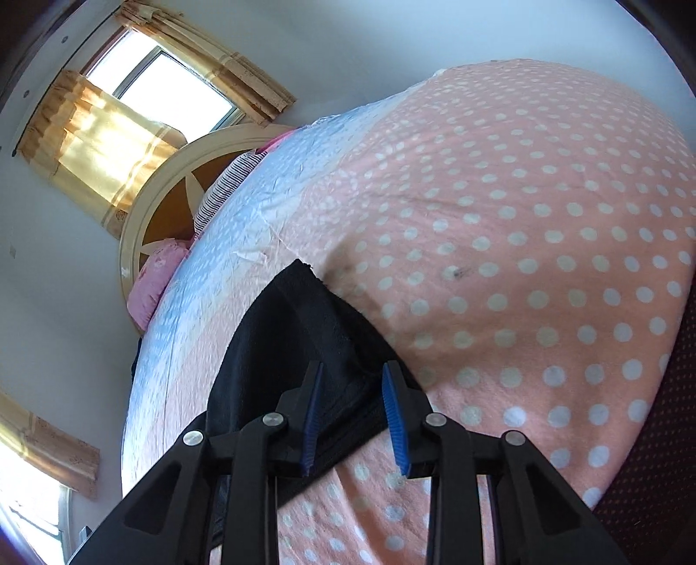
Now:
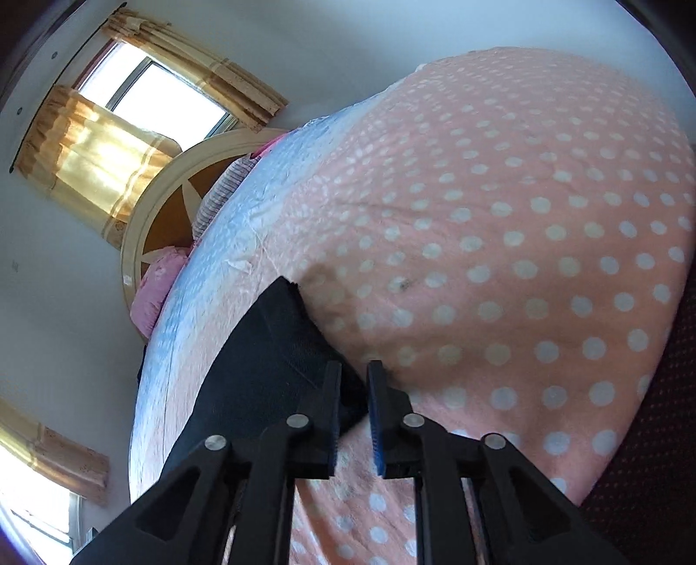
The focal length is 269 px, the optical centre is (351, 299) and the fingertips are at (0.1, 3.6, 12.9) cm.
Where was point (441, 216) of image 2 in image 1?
[488, 212]
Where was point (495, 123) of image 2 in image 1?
[528, 132]
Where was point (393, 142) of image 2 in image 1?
[428, 141]
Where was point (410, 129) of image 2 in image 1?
[444, 130]
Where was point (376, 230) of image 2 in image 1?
[422, 222]
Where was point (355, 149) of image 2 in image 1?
[383, 146]
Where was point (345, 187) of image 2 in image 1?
[378, 181]
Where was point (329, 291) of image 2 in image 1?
[375, 279]
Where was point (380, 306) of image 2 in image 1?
[436, 293]
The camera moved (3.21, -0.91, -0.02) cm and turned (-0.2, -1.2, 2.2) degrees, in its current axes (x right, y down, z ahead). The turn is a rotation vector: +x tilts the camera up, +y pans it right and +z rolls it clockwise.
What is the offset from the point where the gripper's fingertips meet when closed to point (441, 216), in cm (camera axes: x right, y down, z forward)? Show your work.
In image 1: (488, 212)
Lens distortion: too large to triangulate
Depth by eye ≈ 13.6 cm
Right of the camera ≈ 4.9 cm
Down from the camera ≈ -4.5 cm
From the fingertips = (right, down, depth) − fingertips = (4.9, -4.5, 13.6) − (0.1, 3.6, 12.9) = (4.8, -8.1, 0.7) cm
If I closed now, would that point be between the fingertips? no
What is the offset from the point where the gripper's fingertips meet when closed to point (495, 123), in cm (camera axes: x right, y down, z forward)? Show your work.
In image 1: (528, 132)
Lens distortion: too large to triangulate
Depth by eye ≈ 13.8 cm
Right of the camera ≈ 10.1 cm
Down from the camera ≈ -12.3 cm
From the fingertips = (right, down, depth) − fingertips = (10.1, -12.3, 13.8) − (0.1, 3.6, 12.9) = (10.0, -15.9, 0.9) cm
If I closed now, would that point be between the fingertips? no
